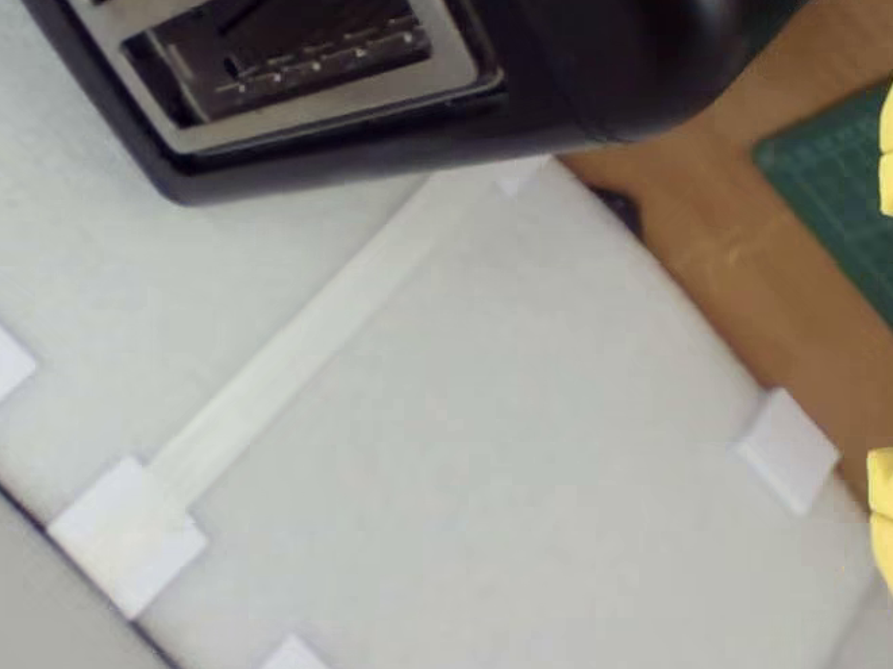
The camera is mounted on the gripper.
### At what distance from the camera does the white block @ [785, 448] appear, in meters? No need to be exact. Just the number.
0.78

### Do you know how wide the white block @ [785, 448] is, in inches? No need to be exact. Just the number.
3

